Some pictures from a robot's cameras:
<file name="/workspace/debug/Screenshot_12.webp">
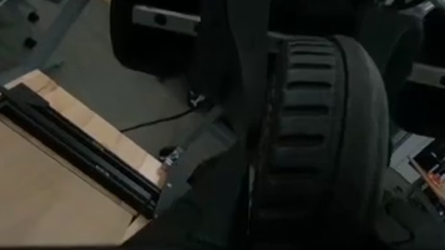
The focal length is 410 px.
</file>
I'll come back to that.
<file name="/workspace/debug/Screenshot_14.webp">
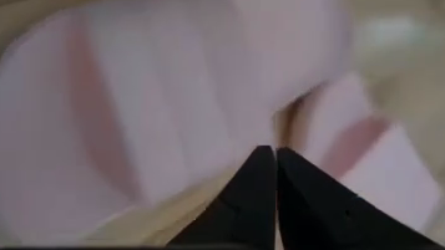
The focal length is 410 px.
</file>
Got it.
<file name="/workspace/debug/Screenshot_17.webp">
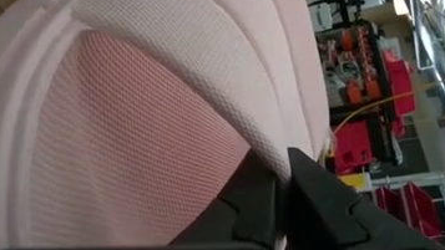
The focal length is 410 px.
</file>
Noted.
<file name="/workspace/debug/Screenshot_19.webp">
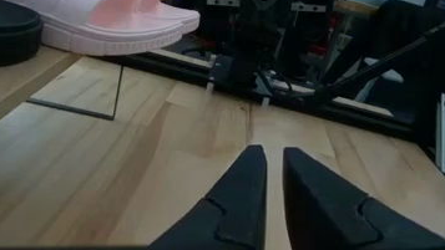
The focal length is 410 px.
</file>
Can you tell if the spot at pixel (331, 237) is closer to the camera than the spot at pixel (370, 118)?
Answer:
yes
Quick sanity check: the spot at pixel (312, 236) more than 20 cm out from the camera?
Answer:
no
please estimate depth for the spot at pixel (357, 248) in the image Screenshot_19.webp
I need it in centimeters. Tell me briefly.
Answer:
6 cm, roughly.
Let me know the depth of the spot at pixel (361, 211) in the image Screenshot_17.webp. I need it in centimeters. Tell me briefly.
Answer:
About 7 cm from the camera.
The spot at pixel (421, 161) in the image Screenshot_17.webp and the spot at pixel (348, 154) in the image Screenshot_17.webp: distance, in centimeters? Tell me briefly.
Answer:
roughly 247 cm
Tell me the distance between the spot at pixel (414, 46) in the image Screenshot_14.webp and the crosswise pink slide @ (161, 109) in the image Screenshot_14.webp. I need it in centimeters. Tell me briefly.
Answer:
Just about 35 cm.
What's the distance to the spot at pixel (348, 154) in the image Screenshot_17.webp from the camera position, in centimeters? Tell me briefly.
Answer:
Depth: 273 cm.
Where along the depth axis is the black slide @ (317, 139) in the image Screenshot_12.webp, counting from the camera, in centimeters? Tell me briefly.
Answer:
The camera is 7 cm from the black slide @ (317, 139) in the image Screenshot_12.webp.
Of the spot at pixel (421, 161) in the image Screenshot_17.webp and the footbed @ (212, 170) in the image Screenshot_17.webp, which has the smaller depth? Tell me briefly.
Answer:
The closer one is the footbed @ (212, 170) in the image Screenshot_17.webp.
